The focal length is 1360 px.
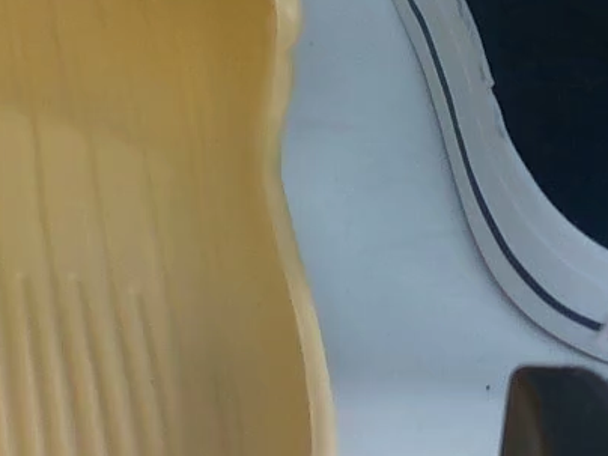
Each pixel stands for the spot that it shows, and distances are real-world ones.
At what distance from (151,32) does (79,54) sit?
0.017 m

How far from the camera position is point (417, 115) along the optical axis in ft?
0.975

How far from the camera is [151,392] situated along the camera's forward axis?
0.215m

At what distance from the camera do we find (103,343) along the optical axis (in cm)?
21.8

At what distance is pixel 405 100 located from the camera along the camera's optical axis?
0.299m

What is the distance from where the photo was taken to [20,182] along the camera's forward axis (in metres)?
0.234

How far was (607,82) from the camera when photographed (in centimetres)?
23.6

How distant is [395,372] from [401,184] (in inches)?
1.86

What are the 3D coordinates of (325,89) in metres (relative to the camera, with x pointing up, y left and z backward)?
(0.030, -0.005, -0.293)

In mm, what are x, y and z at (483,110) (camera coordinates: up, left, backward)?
(23, -35, -264)

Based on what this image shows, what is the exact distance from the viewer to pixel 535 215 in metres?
0.255

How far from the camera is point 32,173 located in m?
0.236

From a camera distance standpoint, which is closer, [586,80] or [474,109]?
[586,80]

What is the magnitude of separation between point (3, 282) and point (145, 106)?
2.00 inches

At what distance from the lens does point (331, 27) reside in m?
0.307

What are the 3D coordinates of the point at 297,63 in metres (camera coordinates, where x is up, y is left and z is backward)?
(0.036, 0.001, -0.295)

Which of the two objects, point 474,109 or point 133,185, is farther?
point 474,109

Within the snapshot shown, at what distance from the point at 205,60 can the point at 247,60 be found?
14 mm

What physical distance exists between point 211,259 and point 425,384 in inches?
1.87

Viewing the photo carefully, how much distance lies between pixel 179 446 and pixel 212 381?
1.3cm
